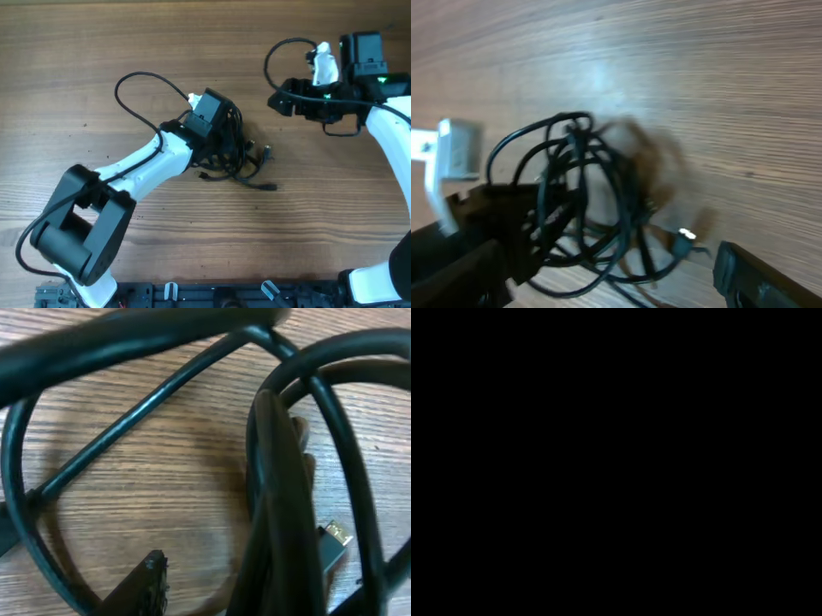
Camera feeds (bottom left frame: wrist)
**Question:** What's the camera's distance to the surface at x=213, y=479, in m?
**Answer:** approx. 0.14 m

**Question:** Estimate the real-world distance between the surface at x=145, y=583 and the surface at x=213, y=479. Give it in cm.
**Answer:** approx. 7 cm

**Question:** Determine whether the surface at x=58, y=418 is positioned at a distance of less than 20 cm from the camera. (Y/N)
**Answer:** Y

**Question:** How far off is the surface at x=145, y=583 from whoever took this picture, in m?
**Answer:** approx. 0.07 m

